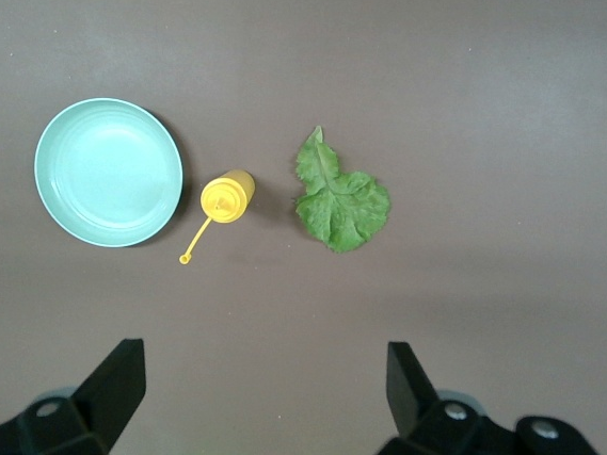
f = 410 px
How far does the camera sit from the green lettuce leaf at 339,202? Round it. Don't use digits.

fifty-six centimetres

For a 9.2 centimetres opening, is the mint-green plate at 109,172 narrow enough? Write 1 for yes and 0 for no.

0

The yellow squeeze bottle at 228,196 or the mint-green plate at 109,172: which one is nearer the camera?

the yellow squeeze bottle

